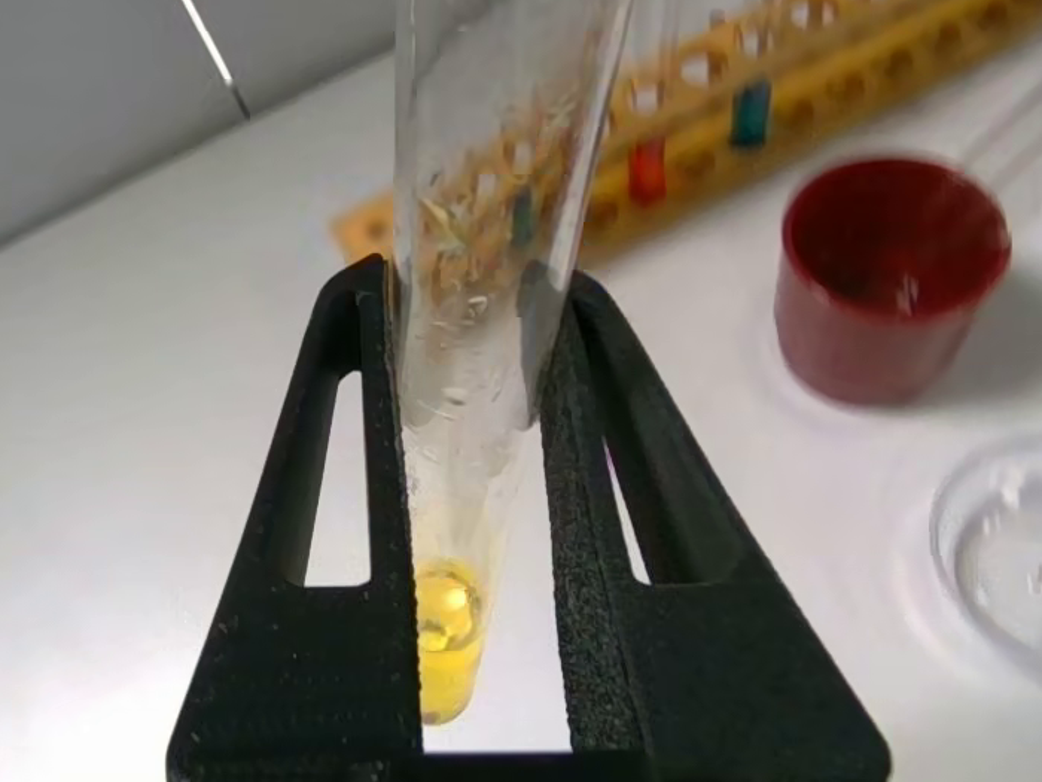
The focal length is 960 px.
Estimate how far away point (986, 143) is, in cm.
48.7
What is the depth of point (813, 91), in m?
0.510
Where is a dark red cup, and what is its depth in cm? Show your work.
Location: (892, 267)
Opposite edges: (879, 404), (904, 157)
Span in pixels = sqrt((904 - 879)^2 + (404 - 157)^2) = 248 px
Physical span: about 10.7 cm
Depth = focal length * physical span / span in pixels = 960 * 10.7 / 248 = 41.4 cm
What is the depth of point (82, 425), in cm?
54.6
